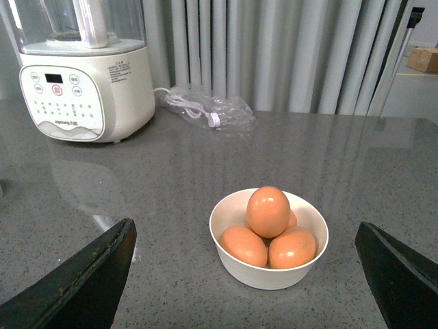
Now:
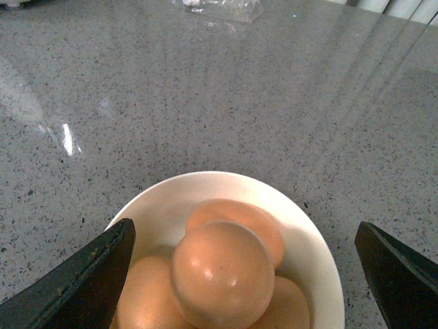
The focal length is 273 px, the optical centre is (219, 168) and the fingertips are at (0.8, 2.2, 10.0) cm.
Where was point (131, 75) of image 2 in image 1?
[191, 165]
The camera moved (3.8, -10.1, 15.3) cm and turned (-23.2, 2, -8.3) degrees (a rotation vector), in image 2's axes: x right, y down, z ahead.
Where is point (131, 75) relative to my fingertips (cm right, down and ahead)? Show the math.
Same point in image 1: (191, 165)
Lens distortion: small
Corrected for the turn = (191, 165) rotated by (23.2, -2, 8.3) degrees = (187, 42)
Shift in x = 187 - 131 = 56 px
Pixels from centre = 187 - 219 = -32 px
Depth = (focal length × move right - pixels from centre × move ahead) / shift = (273 × 3.8 - (-32) × 15.3) / 56 = (1037.4 - (-489.6)) / 56 = 1527 / 56 = 27.3 cm
Right of the camera = (x - centre x) × depth / focal length = (131 - 219) × 27.3 / 273 = -8.8 cm
Down from the camera = (y - centre y) × depth / focal length = (75 - 168) × 27.3 / 273 = -9.3 cm
Offset = (right, down, depth) - fingertips = (-8.8, -9.3, 27.3) - (0.8, 2.2, 10.0) = (-9.6, -11.5, 17.3) cm
Between the fingers? no
